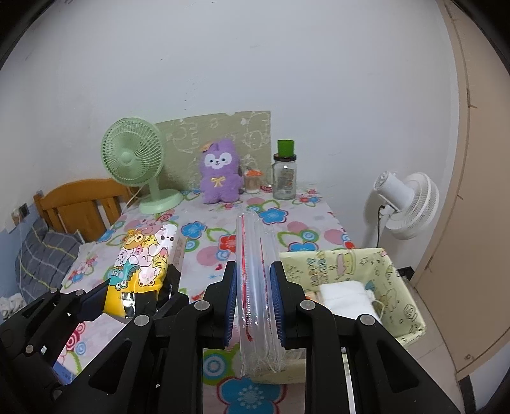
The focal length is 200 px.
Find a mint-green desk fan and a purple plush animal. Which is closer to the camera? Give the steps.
Mint-green desk fan: at (131, 146), depth ≈ 44.1 cm
Purple plush animal: at (220, 183), depth ≈ 60.6 cm
Comparison: 44.1 < 60.6
Closer to the camera: mint-green desk fan
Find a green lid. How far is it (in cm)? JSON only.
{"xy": [286, 146], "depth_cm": 55.1}
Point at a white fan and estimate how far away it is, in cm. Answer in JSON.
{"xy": [411, 199], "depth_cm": 56.0}
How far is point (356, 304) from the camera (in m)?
0.192
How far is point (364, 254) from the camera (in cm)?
25.4
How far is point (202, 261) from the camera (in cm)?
39.7
